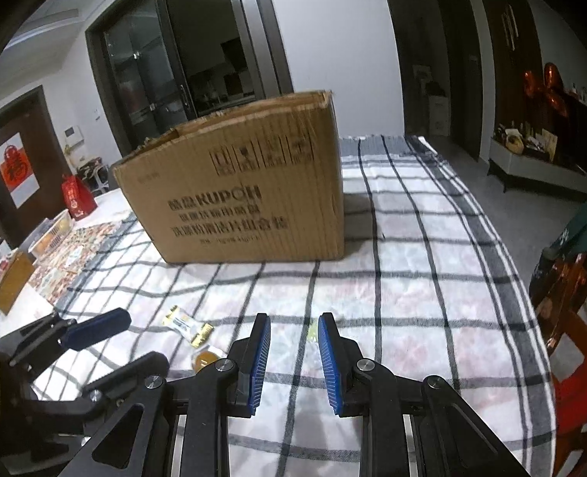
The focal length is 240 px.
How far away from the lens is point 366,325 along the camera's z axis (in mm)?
177

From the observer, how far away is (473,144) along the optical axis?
6.494ft

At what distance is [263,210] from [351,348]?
148 millimetres

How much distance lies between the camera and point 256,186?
0.634 feet

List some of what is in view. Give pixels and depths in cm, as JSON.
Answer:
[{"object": "tablecloth", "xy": [406, 283], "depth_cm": 19.8}]

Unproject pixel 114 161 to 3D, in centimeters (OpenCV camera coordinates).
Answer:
(-164.2, -74.8, 165.7)

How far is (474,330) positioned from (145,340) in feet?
1.027

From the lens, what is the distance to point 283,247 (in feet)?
0.776

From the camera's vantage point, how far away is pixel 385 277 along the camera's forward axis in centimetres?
21.0

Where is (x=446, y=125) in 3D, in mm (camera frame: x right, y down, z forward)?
(2087, -1600, 2524)

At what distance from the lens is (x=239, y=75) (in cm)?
304.9

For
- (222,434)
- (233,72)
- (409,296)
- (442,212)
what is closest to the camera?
(222,434)

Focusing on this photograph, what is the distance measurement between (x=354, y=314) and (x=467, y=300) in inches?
4.22

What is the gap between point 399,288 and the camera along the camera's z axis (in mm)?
196

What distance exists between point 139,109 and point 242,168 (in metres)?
2.011

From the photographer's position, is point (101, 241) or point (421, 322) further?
point (101, 241)

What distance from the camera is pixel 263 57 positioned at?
115.4 centimetres

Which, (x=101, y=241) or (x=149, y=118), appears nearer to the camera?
(x=101, y=241)
